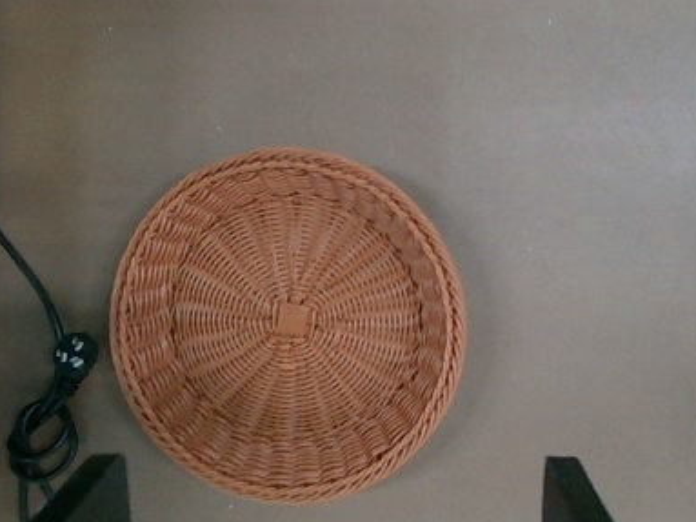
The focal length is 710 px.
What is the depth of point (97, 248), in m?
0.628
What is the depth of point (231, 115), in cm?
61.8
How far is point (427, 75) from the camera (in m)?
0.612
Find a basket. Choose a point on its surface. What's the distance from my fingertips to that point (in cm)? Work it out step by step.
Where the fingertips would meet: at (341, 466), depth ~ 16.3 cm
Basket: at (289, 302), depth ~ 61.0 cm
Forward = object depth - fingertip depth = 61.0 - 16.3 = 44.7 cm
Right of the fingertips ~ -7.8 cm
Down from the fingertips ~ 0.1 cm
Distance = sqrt(forward**2 + right**2 + down**2) = sqrt(44.7**2 + (-7.8)**2 + 0.1**2) = 45.4 cm
